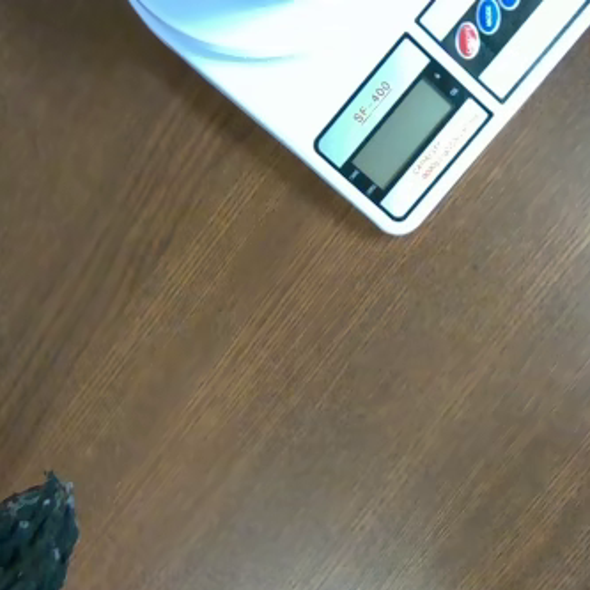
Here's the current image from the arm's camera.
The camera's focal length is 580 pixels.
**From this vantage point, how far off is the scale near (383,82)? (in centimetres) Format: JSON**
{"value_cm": 26.4}

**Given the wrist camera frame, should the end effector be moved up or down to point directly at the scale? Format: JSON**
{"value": "up"}

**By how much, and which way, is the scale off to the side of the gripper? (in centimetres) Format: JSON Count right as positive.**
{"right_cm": 1.5}

